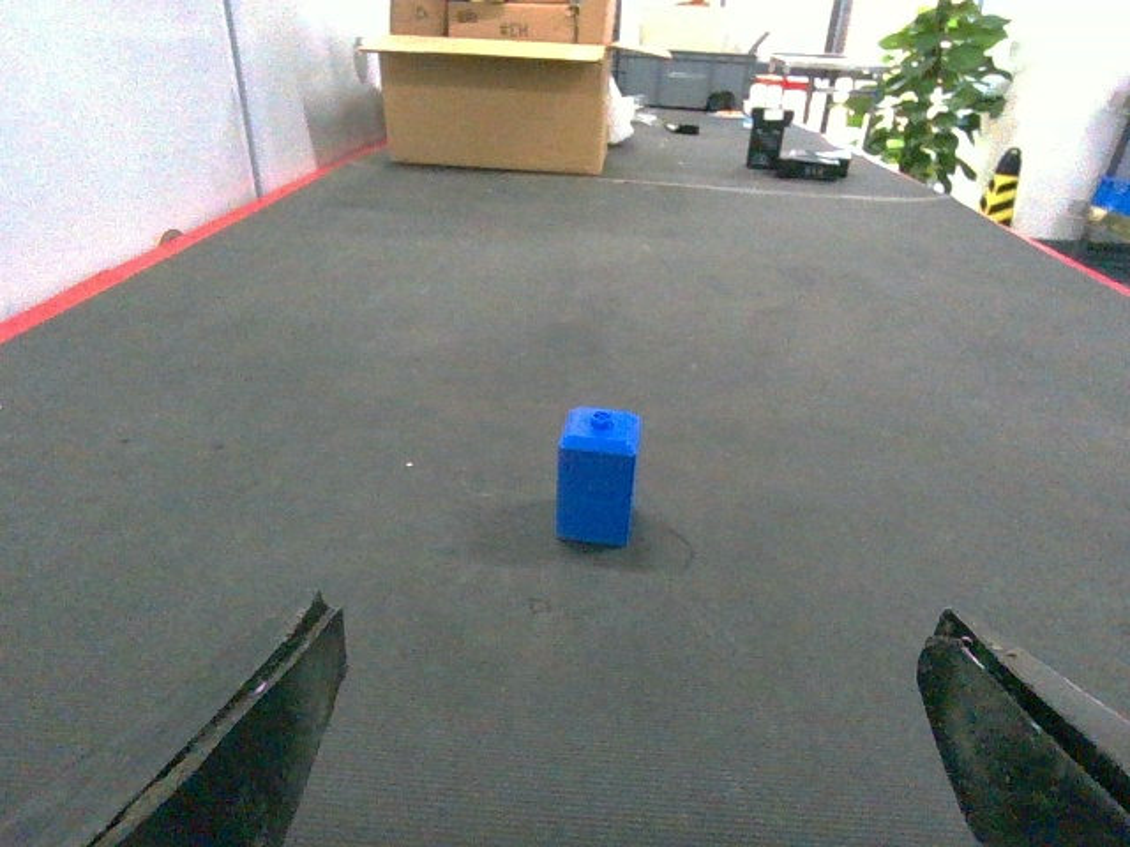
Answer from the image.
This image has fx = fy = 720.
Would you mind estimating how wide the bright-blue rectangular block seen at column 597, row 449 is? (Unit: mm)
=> 44
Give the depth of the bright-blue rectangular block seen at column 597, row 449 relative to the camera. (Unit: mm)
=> 405
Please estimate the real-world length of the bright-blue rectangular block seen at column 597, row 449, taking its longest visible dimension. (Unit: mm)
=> 83
